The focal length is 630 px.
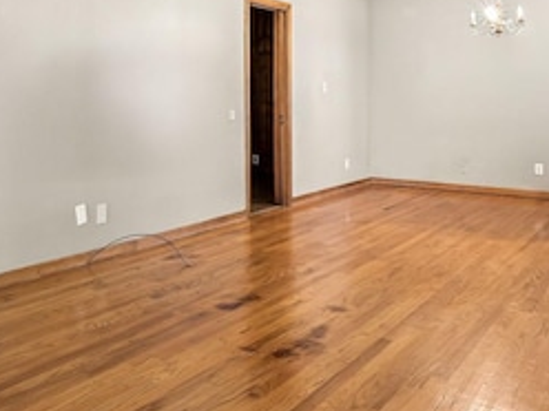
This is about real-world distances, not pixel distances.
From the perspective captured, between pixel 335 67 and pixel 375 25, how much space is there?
1.23m

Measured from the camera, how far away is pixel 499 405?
264 centimetres

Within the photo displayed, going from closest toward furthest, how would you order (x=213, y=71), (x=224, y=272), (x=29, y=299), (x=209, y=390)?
(x=209, y=390)
(x=29, y=299)
(x=224, y=272)
(x=213, y=71)

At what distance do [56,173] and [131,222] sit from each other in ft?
2.80

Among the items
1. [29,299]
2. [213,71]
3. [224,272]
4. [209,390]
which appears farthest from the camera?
[213,71]

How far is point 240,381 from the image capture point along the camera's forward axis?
261cm

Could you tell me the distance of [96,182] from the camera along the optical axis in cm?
417

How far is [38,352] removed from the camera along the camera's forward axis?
270 cm

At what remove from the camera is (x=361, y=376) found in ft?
9.06

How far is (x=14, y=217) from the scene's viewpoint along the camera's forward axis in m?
3.56

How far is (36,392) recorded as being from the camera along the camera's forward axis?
92.7 inches

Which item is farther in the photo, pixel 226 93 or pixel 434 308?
pixel 226 93

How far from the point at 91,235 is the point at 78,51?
1240mm

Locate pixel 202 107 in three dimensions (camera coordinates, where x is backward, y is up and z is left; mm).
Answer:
(-5251, 818, 608)

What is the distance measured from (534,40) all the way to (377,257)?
4218 mm

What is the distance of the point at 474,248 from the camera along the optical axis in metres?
5.24

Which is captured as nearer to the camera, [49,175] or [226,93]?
[49,175]

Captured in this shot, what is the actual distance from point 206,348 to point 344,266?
175cm

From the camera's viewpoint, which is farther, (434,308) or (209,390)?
(434,308)

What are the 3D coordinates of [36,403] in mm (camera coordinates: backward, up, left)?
(-2270, -720, 864)

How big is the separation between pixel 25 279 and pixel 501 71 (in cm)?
618

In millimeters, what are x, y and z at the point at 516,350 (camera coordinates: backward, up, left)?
(-3200, -594, -978)

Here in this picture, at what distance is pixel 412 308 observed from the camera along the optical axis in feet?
12.1
